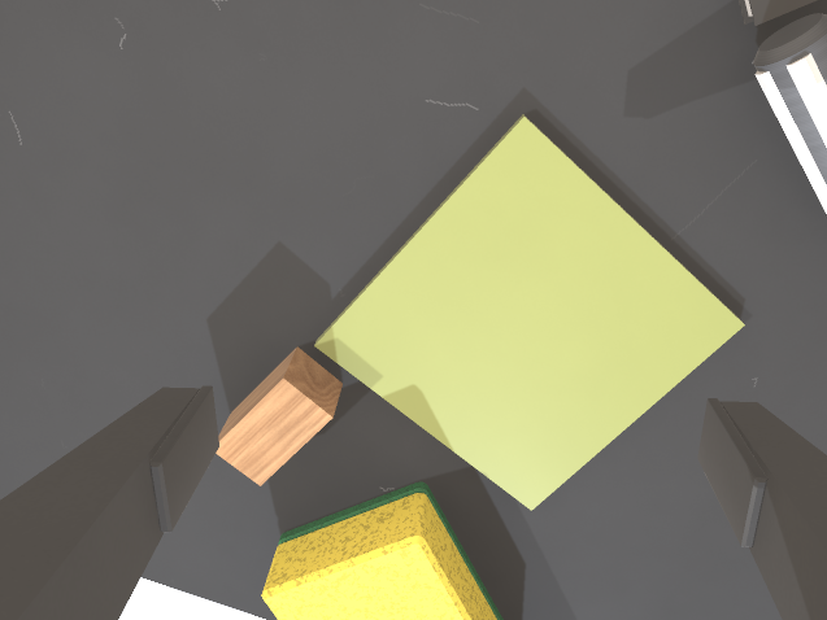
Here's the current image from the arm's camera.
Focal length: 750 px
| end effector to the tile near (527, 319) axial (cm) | 12.1 |
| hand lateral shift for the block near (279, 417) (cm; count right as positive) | -6.3 |
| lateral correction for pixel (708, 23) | right |
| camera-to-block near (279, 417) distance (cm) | 26.0 |
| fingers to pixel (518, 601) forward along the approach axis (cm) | 12.8 |
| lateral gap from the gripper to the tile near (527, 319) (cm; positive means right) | 2.3 |
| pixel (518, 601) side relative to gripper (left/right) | right |
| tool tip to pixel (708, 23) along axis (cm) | 12.6 |
